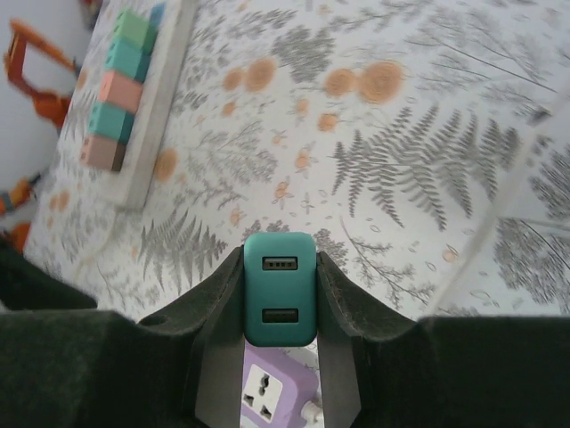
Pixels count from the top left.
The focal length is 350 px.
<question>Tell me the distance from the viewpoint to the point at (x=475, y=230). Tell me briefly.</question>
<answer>Approximately 24.2 cm.</answer>
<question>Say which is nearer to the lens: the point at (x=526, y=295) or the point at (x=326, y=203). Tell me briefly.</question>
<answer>Closer: the point at (x=526, y=295)</answer>
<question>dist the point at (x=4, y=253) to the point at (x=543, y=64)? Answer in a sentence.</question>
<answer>The distance is about 41.1 cm.</answer>
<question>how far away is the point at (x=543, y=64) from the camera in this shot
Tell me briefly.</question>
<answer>Roughly 23.8 cm from the viewpoint.</answer>
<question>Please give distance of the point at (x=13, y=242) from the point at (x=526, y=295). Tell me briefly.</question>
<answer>About 87.1 cm, straight-line.</answer>
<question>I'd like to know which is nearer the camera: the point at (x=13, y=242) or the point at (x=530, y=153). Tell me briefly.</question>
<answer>the point at (x=530, y=153)</answer>
